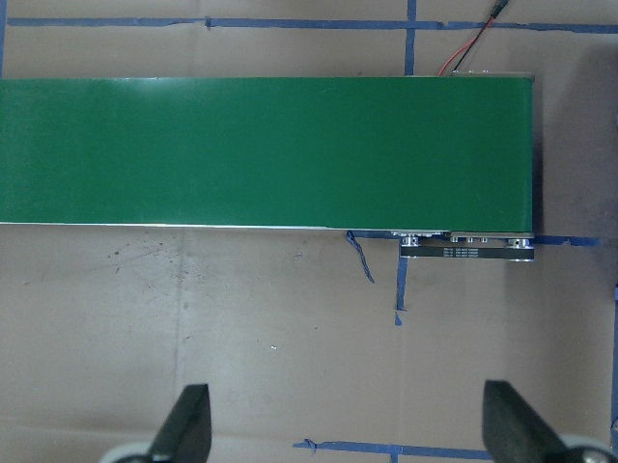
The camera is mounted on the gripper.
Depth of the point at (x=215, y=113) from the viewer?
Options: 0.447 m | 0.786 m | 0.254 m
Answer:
0.447 m
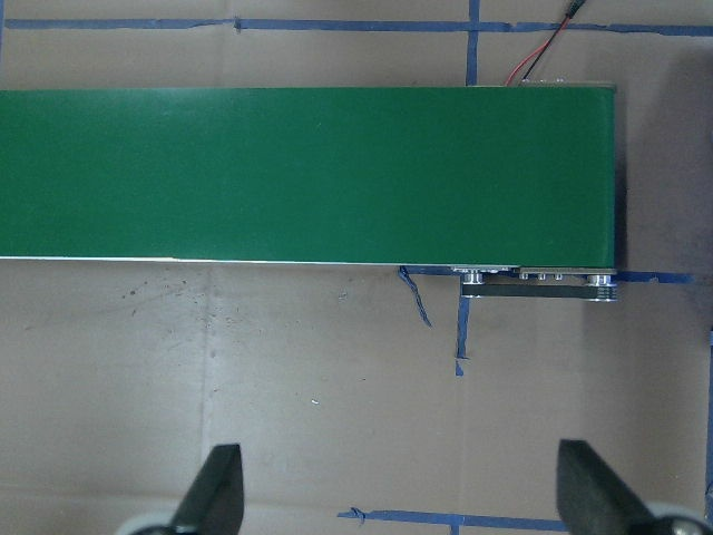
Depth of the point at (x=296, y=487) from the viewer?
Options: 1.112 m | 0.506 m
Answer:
0.506 m
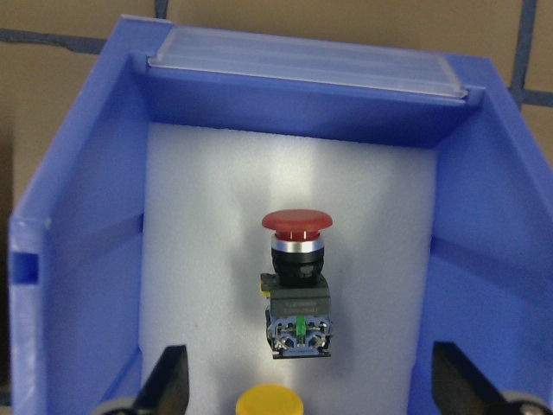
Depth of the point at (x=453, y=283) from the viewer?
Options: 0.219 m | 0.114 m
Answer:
0.219 m
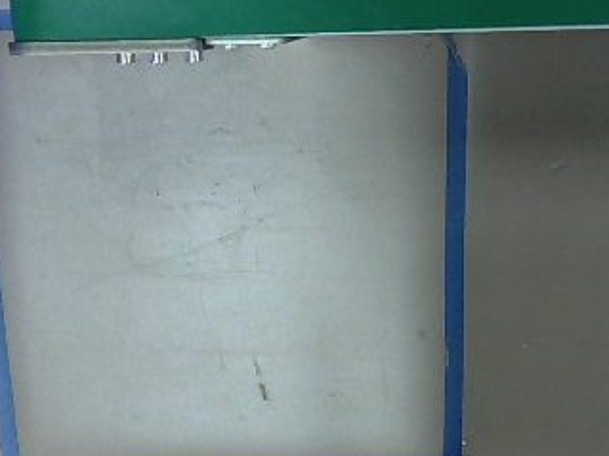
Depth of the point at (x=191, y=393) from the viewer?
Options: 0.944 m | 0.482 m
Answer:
0.482 m
